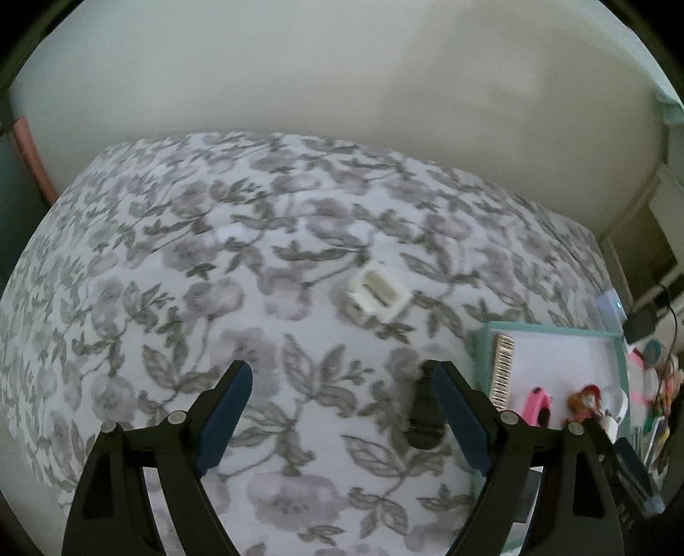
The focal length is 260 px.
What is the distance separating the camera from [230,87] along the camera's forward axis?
0.35m

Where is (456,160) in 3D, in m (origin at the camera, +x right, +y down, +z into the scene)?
(0.215, -0.249, 0.410)

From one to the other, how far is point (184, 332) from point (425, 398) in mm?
225

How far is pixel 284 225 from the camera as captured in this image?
0.948ft

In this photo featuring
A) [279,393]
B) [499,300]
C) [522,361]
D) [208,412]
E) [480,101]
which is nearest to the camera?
[208,412]

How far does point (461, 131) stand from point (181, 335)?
0.51 m

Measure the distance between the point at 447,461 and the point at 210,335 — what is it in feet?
0.80

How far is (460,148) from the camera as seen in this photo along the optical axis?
15.22 inches

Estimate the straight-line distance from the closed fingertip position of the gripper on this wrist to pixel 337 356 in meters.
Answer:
0.10

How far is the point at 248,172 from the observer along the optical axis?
0.34 meters

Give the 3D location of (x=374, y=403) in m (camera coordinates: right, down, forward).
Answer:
(0.028, 0.092, 0.206)

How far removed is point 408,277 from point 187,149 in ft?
1.48

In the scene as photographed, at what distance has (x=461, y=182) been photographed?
0.36m

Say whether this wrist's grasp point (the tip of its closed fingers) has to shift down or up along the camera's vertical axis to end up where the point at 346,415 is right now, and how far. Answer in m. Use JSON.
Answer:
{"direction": "down", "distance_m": 0.064}

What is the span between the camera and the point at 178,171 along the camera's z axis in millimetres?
342

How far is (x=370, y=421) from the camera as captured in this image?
7.81 inches

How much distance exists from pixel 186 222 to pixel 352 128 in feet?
1.06

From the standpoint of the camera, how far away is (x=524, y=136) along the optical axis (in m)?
0.32

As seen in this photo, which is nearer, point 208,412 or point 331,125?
point 208,412

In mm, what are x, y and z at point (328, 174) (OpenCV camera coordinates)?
(-16, -167, 341)

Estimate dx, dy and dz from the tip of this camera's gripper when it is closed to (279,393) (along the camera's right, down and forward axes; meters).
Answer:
(-0.051, 0.048, 0.074)

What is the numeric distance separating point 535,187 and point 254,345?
0.56m

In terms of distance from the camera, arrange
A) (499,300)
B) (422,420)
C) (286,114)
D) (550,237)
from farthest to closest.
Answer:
(286,114)
(550,237)
(499,300)
(422,420)

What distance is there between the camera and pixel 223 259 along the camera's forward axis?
26.3 cm

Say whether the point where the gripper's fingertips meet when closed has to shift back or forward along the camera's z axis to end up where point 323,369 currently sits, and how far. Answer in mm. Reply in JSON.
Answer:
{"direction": "forward", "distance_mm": 87}

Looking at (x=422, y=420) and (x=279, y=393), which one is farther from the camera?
(x=279, y=393)

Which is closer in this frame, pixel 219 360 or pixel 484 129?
pixel 219 360
